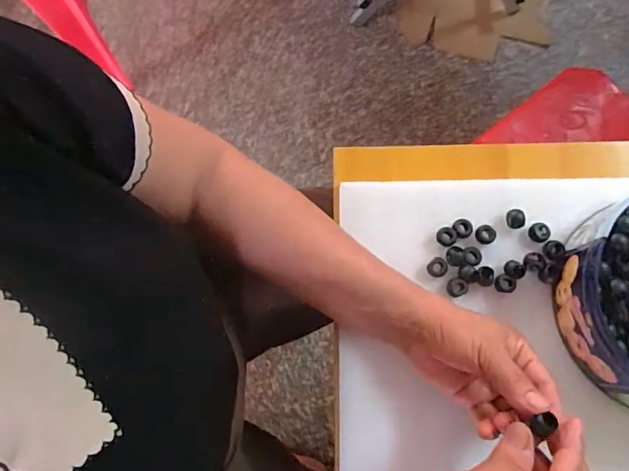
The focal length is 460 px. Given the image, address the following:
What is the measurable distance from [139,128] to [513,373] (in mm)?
308

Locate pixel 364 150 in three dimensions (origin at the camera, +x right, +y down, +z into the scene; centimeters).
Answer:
(5.0, -8.4, 45.0)

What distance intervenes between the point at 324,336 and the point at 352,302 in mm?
543

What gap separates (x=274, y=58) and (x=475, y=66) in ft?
1.511

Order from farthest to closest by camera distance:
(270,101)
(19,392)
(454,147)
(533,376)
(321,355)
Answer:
(270,101)
(321,355)
(454,147)
(533,376)
(19,392)

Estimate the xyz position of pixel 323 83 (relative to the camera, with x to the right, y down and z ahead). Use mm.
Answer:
(21, -341, 1024)

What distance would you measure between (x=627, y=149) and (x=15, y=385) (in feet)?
1.661

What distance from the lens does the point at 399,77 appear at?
40.63 inches

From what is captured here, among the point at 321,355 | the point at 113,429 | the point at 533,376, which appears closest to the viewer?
the point at 113,429

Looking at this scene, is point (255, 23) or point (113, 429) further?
point (255, 23)

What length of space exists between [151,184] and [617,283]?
13.67 inches

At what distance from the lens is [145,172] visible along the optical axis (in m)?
0.305

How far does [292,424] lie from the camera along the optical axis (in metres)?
0.871

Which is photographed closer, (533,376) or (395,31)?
(533,376)

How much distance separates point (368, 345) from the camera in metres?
0.392

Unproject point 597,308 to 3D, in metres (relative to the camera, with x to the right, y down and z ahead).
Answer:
(0.219, 0.057, 0.354)

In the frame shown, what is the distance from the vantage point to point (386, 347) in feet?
1.277

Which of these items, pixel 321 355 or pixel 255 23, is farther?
pixel 255 23

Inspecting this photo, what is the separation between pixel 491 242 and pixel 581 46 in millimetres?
899

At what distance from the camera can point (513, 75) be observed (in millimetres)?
1031

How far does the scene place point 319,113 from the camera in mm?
1007

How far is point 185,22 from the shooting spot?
42.74 inches

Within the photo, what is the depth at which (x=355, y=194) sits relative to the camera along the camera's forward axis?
0.440m
